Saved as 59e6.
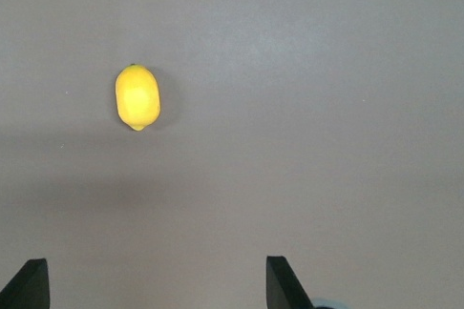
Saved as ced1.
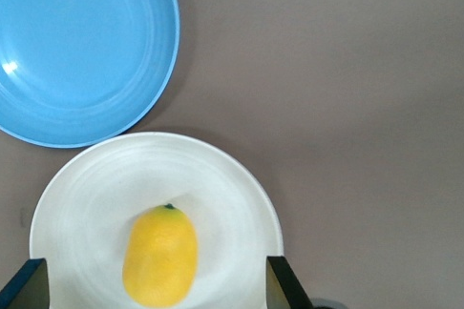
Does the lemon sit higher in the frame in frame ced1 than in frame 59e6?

no

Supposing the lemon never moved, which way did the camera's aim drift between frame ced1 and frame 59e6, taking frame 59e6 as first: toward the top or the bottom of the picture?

the top

